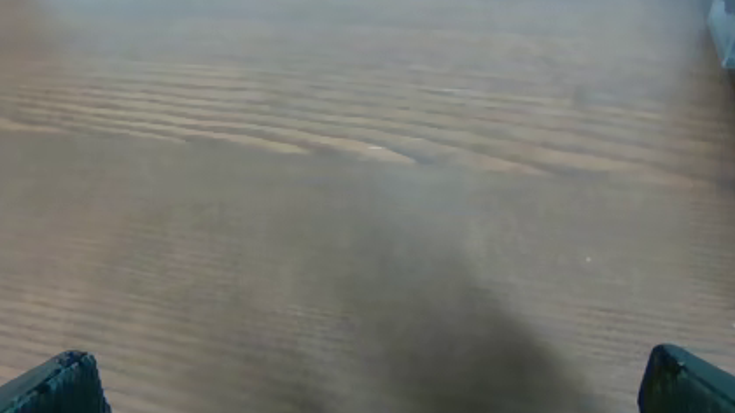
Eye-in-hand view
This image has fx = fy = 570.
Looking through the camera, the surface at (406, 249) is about 28 cm away.
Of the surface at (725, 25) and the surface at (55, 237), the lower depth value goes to the surface at (55, 237).
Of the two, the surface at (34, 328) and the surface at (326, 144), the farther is the surface at (326, 144).
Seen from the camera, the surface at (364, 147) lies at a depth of 33 cm.
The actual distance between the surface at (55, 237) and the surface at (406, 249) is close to 18 cm.
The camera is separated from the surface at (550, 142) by 33 cm.
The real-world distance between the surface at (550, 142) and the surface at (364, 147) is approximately 11 cm.
